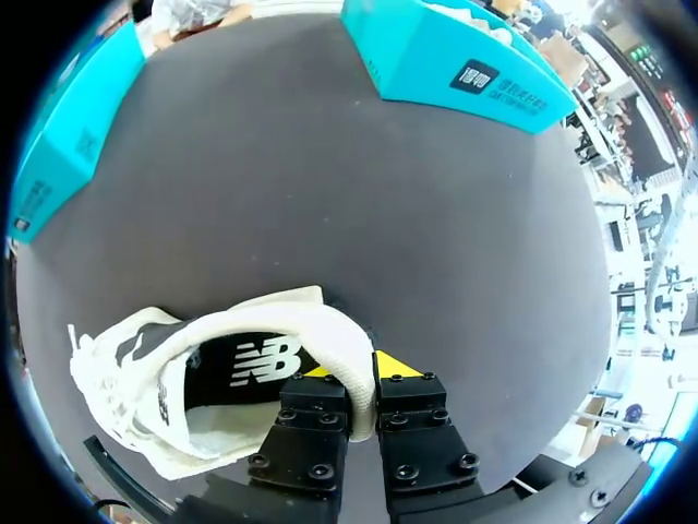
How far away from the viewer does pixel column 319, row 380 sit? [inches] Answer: 3.4
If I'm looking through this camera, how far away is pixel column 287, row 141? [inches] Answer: 7.5
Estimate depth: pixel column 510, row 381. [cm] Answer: 22.7
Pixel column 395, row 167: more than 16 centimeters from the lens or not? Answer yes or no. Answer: Yes
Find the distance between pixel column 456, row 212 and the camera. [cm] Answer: 22.8
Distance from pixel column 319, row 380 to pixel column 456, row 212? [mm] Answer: 213
